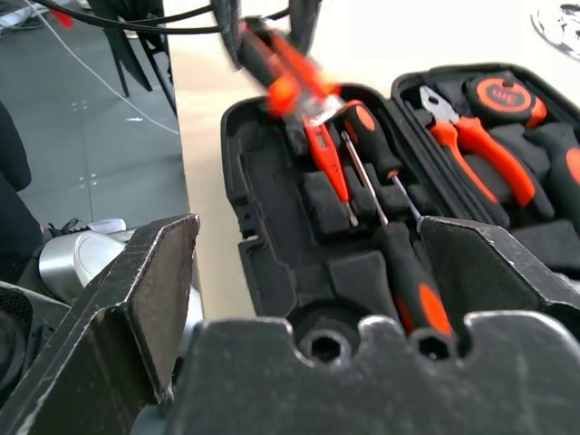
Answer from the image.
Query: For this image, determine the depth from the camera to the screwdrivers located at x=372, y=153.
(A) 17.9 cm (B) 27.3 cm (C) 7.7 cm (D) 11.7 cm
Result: B
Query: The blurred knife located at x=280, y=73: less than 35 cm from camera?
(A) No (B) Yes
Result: B
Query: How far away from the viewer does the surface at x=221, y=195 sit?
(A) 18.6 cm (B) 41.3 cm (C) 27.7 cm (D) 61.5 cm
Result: C
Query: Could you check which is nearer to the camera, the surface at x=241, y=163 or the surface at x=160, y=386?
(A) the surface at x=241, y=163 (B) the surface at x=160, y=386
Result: B
